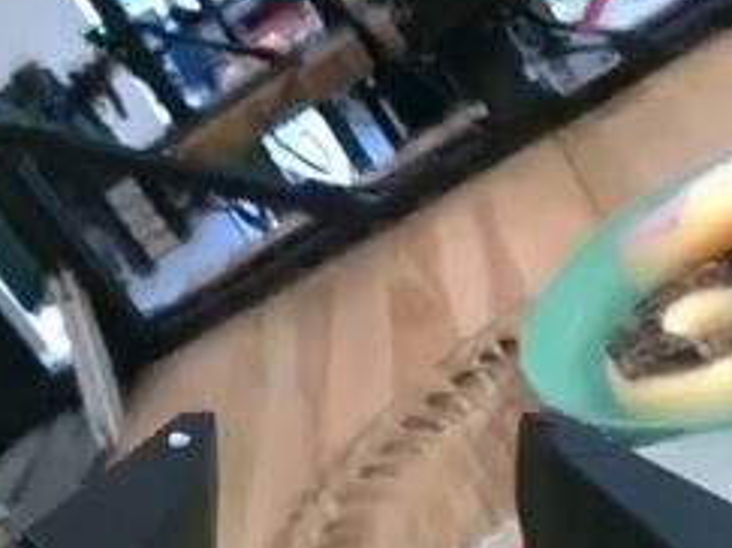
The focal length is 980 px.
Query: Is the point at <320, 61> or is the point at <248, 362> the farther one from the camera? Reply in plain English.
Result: The point at <320, 61> is further.
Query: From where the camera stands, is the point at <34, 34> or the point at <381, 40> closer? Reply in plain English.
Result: The point at <381, 40>.
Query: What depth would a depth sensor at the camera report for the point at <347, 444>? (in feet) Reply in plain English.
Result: Looks like 1.7 feet.
